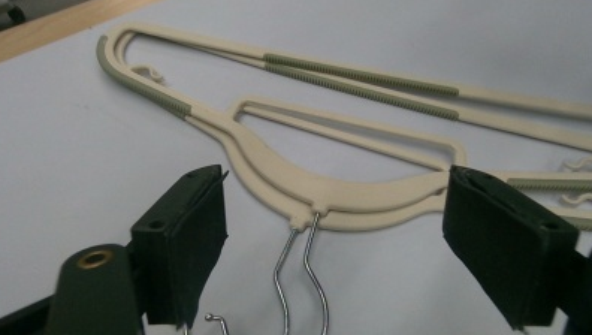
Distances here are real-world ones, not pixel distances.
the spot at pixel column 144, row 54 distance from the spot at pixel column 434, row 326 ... 28.0 centimeters.
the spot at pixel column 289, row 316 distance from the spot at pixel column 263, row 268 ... 2.6 centimeters.
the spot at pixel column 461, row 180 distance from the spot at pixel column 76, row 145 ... 22.4 centimeters.
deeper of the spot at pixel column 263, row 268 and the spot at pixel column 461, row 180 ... The spot at pixel column 263, row 268.
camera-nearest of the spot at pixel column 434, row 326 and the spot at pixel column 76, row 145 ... The spot at pixel column 434, row 326.
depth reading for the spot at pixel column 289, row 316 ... 14.9 centimeters.
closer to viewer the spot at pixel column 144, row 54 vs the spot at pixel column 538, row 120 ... The spot at pixel column 538, row 120.
